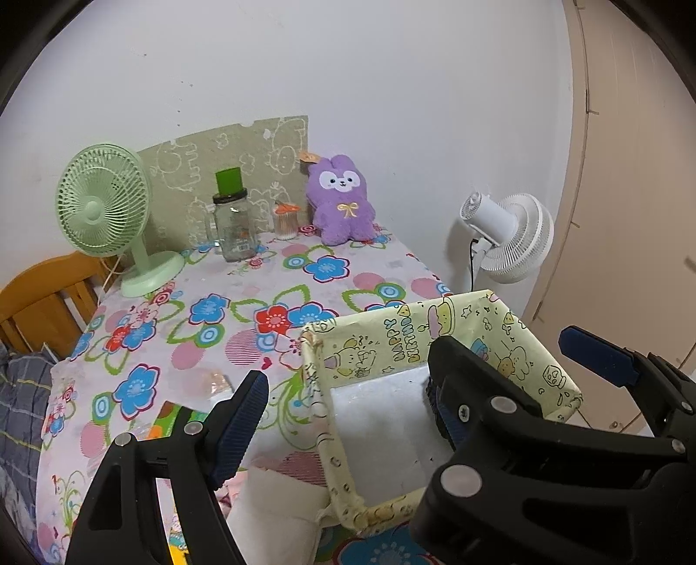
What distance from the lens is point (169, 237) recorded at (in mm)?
553

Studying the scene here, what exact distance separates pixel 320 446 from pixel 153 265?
57.0 centimetres

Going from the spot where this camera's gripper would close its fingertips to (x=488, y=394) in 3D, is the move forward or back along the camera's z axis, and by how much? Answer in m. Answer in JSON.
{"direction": "back", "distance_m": 0.062}

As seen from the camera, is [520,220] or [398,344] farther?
[520,220]

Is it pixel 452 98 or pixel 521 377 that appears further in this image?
pixel 452 98

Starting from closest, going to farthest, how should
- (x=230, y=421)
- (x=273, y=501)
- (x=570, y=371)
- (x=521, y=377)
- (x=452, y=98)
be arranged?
(x=230, y=421), (x=273, y=501), (x=521, y=377), (x=452, y=98), (x=570, y=371)

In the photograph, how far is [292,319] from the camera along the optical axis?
37.3 cm

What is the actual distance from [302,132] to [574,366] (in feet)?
4.39

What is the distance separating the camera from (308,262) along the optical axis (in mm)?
500

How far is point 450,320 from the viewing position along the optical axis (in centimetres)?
25.1

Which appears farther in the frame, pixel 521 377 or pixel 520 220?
pixel 520 220

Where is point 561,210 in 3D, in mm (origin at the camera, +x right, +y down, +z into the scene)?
(912, -406, 843)

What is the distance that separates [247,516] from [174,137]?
68.7 centimetres

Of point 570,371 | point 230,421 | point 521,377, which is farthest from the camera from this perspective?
point 570,371

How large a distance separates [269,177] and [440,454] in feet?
2.07

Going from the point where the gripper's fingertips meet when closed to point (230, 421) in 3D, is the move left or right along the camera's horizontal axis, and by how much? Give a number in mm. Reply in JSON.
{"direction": "left", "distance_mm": 40}

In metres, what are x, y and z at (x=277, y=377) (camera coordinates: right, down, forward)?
(-0.085, 0.084, 0.292)

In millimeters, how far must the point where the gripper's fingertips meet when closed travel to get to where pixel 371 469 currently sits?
131

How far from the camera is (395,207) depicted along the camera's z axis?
2.342 ft

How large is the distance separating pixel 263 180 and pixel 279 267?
25.0cm

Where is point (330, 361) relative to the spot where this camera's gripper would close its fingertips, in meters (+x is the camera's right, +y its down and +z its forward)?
(-0.018, 0.018, 0.108)

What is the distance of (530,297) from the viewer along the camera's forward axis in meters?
1.14

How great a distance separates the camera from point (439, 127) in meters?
0.60

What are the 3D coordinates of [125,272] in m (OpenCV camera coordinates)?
(-0.530, -0.074, 0.459)

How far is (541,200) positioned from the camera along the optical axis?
33.89 inches

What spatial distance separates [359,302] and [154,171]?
1.871 feet

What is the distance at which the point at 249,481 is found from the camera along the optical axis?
16.7 cm
